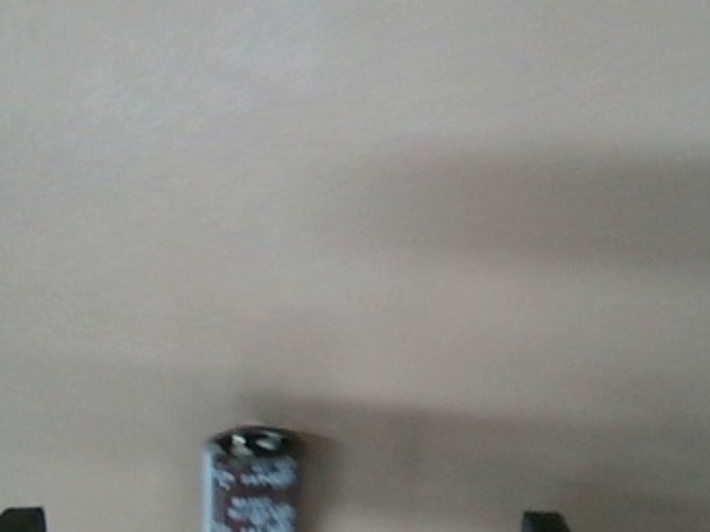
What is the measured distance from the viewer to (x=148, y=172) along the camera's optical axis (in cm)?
24.7

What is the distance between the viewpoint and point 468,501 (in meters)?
0.25

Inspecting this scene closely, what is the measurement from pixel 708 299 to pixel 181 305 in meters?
0.16

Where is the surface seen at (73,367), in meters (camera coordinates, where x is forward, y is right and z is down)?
(0.261, -0.092, 0.033)

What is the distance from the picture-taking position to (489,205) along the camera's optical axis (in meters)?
0.23

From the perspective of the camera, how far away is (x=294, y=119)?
0.778 feet

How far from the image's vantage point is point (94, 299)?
25.6 centimetres

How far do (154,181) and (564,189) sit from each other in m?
0.12

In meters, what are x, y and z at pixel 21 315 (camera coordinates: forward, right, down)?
(0.261, -0.110, 0.016)

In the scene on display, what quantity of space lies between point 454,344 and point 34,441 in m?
0.14

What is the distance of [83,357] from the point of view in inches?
10.21

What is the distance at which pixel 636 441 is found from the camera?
9.25 inches

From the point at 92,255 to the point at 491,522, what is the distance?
150 mm

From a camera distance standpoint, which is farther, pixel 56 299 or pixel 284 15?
pixel 56 299

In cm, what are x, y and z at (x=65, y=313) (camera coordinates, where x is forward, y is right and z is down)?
(25.8, -9.4, 1.5)

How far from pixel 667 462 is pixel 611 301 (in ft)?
0.16

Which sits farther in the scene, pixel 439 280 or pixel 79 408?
pixel 79 408

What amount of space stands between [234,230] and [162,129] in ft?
0.13

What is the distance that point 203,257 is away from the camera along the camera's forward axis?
248 millimetres

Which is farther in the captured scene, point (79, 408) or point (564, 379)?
point (79, 408)

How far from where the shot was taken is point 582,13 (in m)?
0.22
